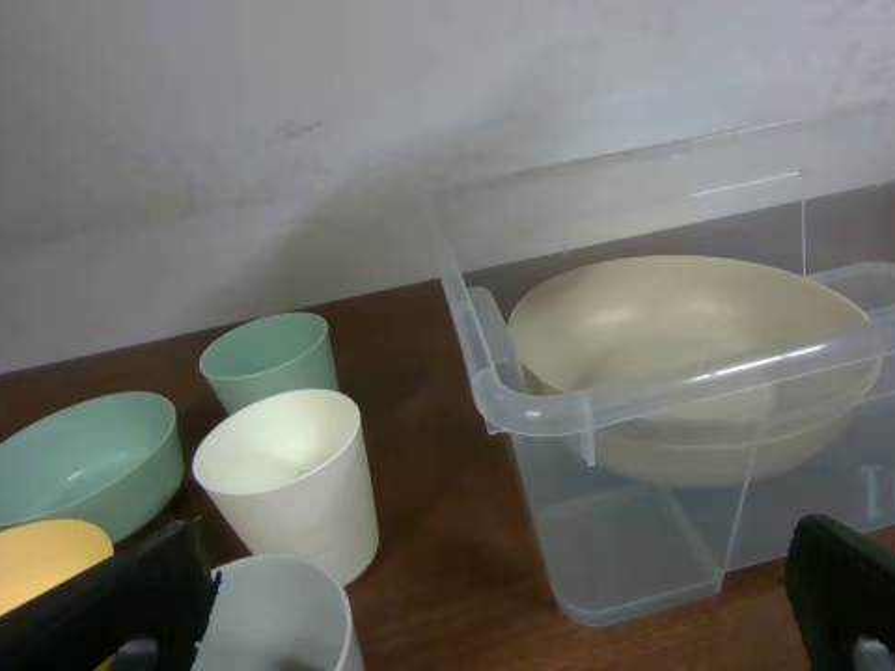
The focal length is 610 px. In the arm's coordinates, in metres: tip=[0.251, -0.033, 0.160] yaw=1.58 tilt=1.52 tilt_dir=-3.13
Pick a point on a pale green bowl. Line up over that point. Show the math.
Pale green bowl: pixel (90, 466)
Spot straight below the gripper: below the image
Error right in the image ≈ -0.312 m
Error up in the image ≈ 0.252 m
Image right, in the arm's axes = (cos(yaw), sin(yaw)) = (cos(1.58), sin(1.58)) = (-0.009, 1.000)
Image up, in the arm's axes = (-sin(yaw), cos(yaw)) = (-1.000, -0.009)
Move = error right × image right + error up × image up = -0.312 × (-0.009, 1.000) + 0.252 × (-1.000, -0.009) = (-0.249, -0.314) m
Target = tip + move = (0.251, -0.033) + (-0.249, -0.314) = (0.002, -0.347) m
Length of the move = √((-0.249)² + (-0.314)²) = 0.401 m
Lined up already (within 0.02 m)? 0.401 ≥ 0.02, so no
